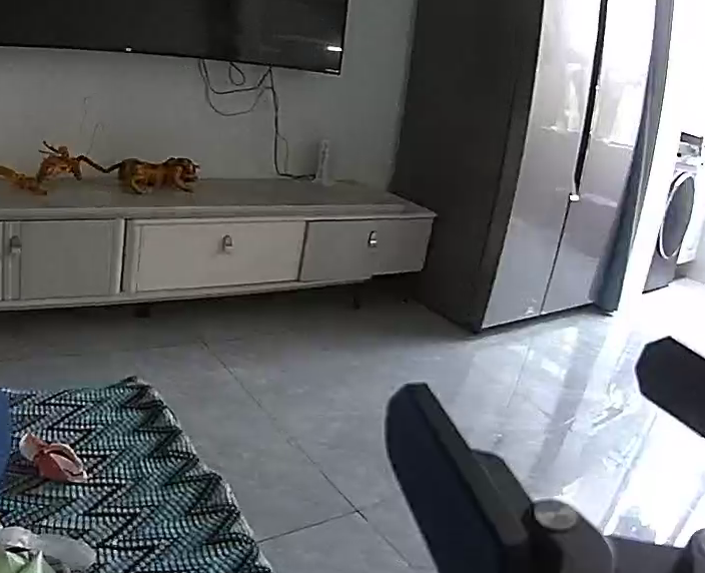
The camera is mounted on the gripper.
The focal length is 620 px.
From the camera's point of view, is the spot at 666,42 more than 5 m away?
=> No.
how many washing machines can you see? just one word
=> one
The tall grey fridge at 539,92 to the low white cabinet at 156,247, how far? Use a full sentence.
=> The segment joining the tall grey fridge at 539,92 and the low white cabinet at 156,247 has a length of 1.36 m.
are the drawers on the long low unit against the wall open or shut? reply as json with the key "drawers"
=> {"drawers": "shut"}
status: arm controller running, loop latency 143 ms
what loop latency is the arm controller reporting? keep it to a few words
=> 143 ms
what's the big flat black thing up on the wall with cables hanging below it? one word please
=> tv
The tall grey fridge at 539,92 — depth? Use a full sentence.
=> Measured from the camera, the tall grey fridge at 539,92 is 1.97 m away.
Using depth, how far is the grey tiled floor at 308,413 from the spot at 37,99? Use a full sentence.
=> The Euclidean distance from the grey tiled floor at 308,413 to the spot at 37,99 measures 1.18 m.
